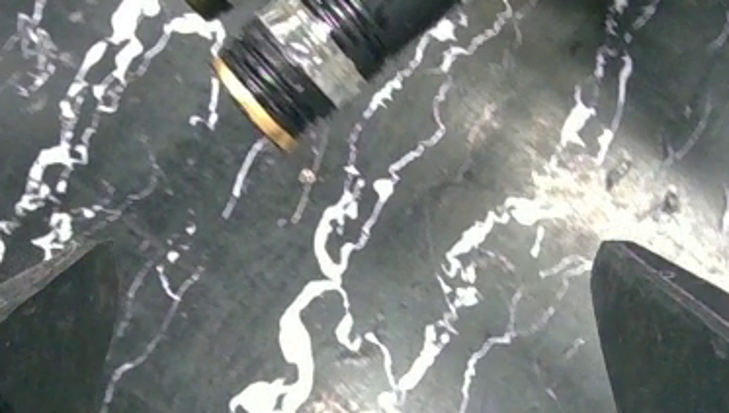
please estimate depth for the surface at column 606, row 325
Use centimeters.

around 14.5 centimeters

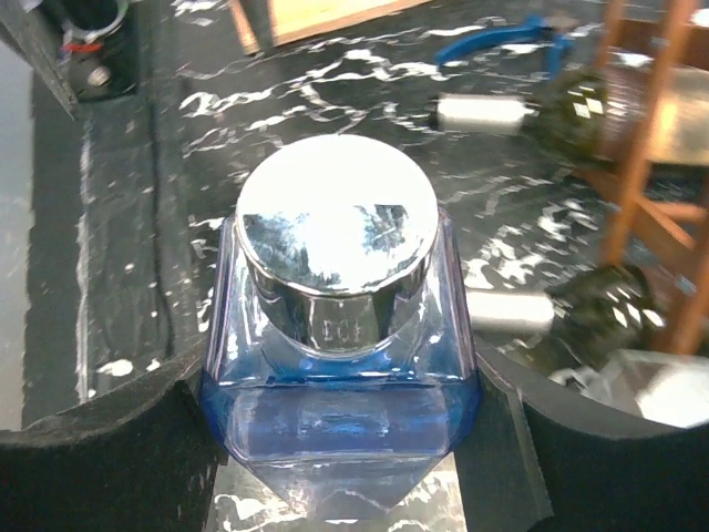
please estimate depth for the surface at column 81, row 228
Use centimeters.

around 44.6 centimeters

